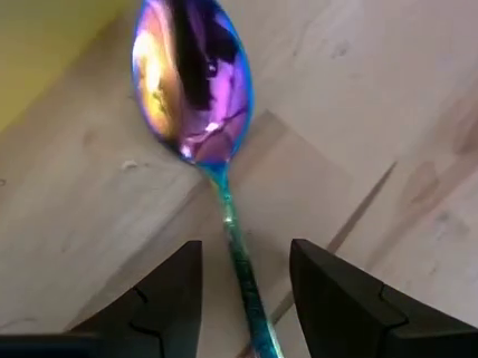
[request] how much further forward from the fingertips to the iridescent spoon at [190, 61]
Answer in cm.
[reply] 1.3
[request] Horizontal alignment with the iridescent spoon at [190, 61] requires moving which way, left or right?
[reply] left
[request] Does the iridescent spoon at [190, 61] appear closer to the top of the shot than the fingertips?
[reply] yes
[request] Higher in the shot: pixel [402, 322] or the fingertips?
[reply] the fingertips
